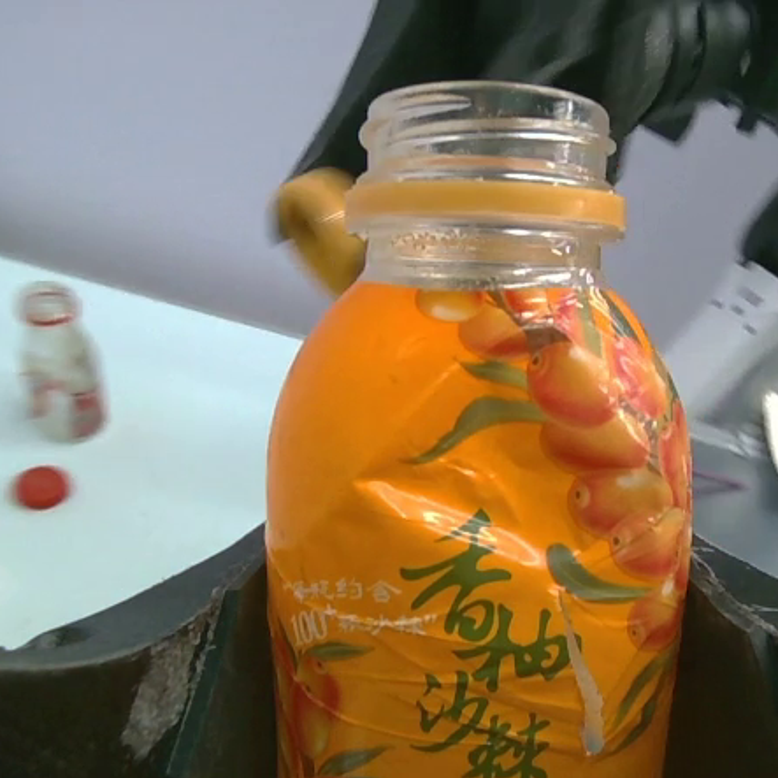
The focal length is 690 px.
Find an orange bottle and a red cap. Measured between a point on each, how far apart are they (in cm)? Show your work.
Orange bottle: pixel (478, 536), depth ≈ 8.9 cm
Red cap: pixel (41, 487), depth ≈ 56.7 cm
Gap in the image plane ≈ 36.9 cm
Depth gap = 56.7 - 8.9 = 47.8 cm
Straight-line distance = sqrt(gap in the image plane^2 + depth gap^2) = sqrt(36.9^2 + 47.8^2) = 60.4 cm
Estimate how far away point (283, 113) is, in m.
0.730
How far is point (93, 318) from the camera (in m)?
0.745
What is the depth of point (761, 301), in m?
0.519
